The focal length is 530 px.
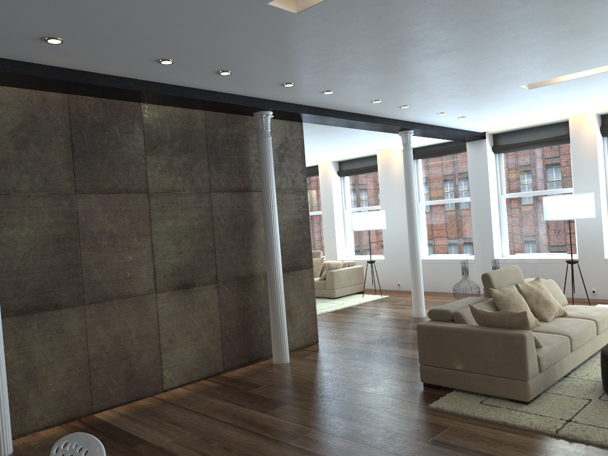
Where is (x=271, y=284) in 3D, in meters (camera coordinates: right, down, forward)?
(-0.38, 0.65, 6.04)

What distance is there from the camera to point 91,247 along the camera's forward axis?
482cm

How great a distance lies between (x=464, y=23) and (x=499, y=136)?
635 centimetres

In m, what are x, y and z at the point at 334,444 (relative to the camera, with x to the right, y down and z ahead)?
(0.22, 1.54, 3.76)

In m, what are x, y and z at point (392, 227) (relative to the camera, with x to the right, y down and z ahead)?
(1.90, -0.02, 11.26)

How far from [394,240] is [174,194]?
21.9 feet

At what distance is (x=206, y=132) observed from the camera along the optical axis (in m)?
5.79

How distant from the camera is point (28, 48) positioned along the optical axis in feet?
12.5

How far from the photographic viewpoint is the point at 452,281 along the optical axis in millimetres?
10341

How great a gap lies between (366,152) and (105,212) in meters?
7.16

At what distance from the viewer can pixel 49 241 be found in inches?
180

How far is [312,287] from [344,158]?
5.80 metres

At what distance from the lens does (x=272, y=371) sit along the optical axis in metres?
5.73

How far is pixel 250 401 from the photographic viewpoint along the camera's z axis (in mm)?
4808

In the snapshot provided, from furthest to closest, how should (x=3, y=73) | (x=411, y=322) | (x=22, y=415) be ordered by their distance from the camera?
1. (x=411, y=322)
2. (x=22, y=415)
3. (x=3, y=73)

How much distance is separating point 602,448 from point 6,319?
177 inches

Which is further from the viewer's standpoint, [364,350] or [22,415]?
[364,350]

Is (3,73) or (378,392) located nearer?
(3,73)

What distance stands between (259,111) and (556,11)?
10.4 ft

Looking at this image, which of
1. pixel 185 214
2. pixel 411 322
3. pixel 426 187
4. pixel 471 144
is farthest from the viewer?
pixel 426 187

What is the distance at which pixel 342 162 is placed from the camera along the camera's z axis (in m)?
12.5

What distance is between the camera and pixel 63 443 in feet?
6.82

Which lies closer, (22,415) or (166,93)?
(22,415)
